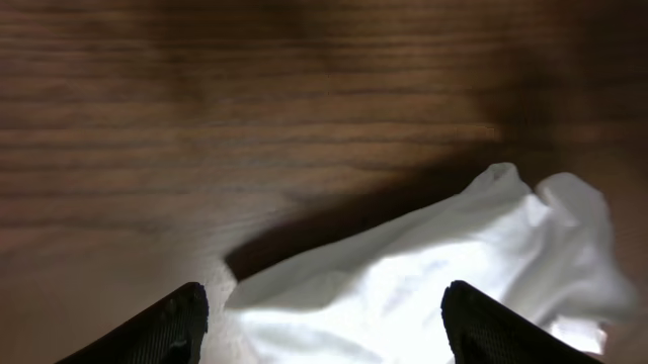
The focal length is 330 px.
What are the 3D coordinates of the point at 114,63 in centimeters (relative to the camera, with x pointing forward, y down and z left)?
(15.7, -5.8, 10.2)

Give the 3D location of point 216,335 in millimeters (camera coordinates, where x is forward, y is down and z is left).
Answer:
(199, 93, 67)

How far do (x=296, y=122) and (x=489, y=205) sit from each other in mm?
120

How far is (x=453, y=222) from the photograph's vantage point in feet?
0.596

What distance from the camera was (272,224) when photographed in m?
0.195

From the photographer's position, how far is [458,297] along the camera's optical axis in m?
0.088

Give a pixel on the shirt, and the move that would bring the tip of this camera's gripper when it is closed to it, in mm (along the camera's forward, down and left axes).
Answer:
[434,273], offset (82, 15, -59)

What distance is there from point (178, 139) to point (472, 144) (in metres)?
0.182

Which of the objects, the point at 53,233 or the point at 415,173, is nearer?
the point at 53,233

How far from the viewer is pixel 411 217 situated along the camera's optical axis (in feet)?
0.632

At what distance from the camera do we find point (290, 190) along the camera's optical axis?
7.61 inches

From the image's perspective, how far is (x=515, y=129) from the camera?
9.00 inches

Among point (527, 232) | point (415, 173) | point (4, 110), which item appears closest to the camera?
point (4, 110)

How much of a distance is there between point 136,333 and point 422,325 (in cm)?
16.0

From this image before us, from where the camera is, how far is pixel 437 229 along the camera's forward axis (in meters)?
0.180

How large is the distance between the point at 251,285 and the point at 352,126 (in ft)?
0.350

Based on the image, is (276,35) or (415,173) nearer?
(276,35)

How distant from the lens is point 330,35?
18.2 cm
